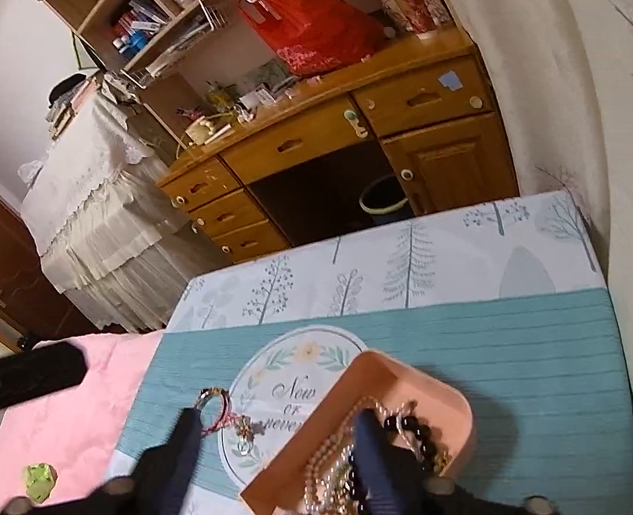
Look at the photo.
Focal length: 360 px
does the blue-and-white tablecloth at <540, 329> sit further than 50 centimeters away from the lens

No

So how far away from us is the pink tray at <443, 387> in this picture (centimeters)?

24.6 centimeters

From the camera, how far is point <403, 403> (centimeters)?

29.2 centimeters

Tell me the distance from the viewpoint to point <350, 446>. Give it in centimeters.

28.6 centimeters

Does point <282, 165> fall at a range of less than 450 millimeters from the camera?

No

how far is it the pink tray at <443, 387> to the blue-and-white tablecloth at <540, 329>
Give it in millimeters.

117 millimeters

